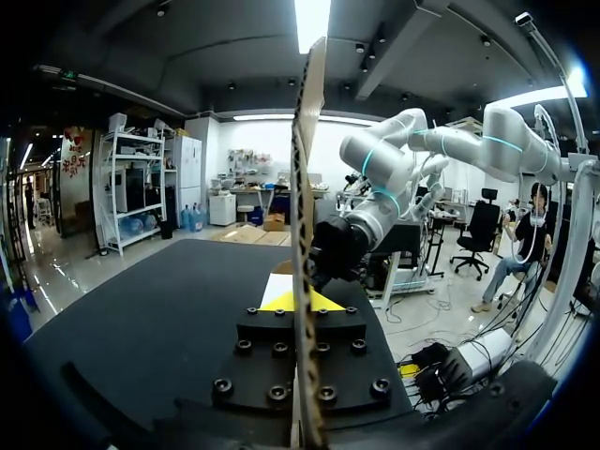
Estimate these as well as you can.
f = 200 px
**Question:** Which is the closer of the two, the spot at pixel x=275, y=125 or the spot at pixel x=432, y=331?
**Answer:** The spot at pixel x=432, y=331 sits closer.

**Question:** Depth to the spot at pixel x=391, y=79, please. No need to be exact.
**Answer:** Looks like 3.2 metres.

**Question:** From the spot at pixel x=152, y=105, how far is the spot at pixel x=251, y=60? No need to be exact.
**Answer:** Looks like 2.3 metres.

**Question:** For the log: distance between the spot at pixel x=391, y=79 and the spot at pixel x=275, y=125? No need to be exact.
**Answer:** Roughly 3.1 metres.

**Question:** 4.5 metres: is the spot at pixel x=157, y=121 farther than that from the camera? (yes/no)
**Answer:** no

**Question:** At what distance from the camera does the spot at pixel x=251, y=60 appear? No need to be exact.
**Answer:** The spot at pixel x=251, y=60 sits about 2.8 metres away.

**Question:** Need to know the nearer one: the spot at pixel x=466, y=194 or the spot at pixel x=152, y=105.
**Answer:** The spot at pixel x=152, y=105.

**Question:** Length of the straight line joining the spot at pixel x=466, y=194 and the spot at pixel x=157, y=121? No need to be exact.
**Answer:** Around 8.1 metres.

